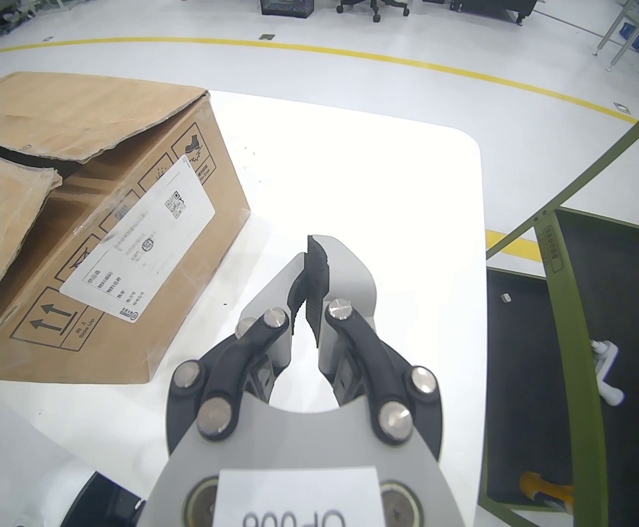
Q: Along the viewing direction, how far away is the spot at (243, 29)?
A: 197.5 centimeters
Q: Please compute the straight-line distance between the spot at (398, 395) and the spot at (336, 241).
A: 6.9 centimeters
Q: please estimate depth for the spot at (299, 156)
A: 38.1 centimeters
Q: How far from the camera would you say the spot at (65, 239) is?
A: 13.3 centimeters
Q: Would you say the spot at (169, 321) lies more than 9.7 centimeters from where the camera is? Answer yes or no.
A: yes
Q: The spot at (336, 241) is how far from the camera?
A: 11.4 centimeters
